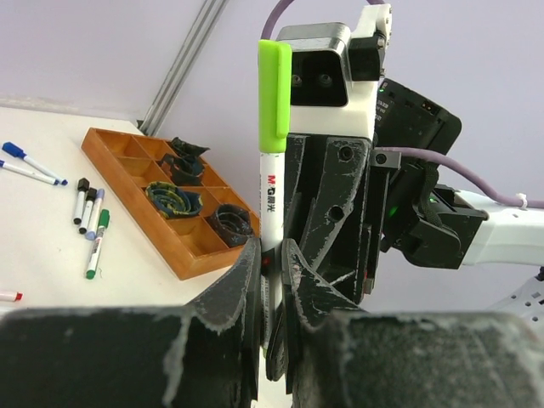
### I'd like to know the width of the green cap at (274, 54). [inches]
approx. 0.4 in

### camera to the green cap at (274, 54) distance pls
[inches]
approx. 4.6 in

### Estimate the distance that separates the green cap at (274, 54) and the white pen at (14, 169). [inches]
approx. 21.0 in

